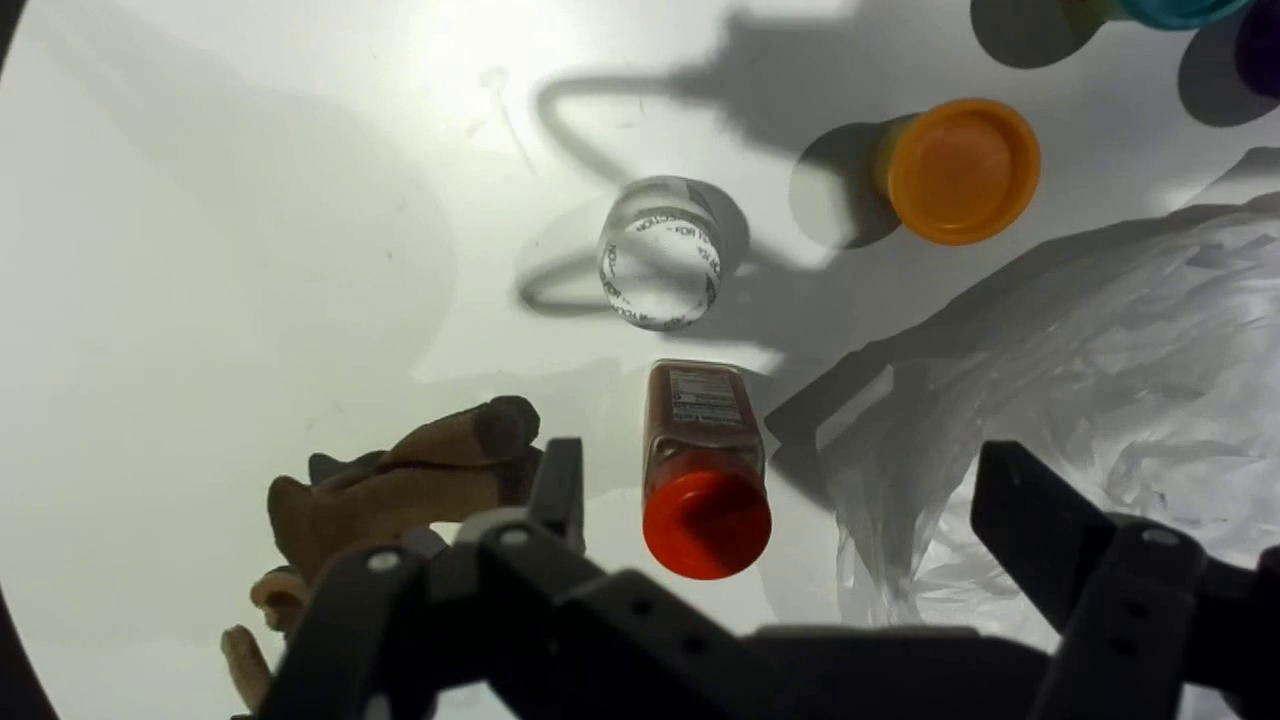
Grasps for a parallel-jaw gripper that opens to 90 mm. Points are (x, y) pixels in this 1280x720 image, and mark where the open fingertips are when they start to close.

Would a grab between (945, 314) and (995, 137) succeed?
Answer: No

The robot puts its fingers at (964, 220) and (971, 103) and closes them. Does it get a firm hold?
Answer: No

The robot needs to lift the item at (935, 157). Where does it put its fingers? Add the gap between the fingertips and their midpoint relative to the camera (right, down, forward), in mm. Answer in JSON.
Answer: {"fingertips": [[901, 256], [976, 68]], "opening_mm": 72, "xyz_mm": [113, -76, 282]}

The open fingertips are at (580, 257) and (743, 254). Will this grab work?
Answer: Yes

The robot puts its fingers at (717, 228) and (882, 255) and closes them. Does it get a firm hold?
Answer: No

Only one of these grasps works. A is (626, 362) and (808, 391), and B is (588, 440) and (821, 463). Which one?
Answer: B

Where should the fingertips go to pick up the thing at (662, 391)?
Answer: [[615, 478], [789, 481]]

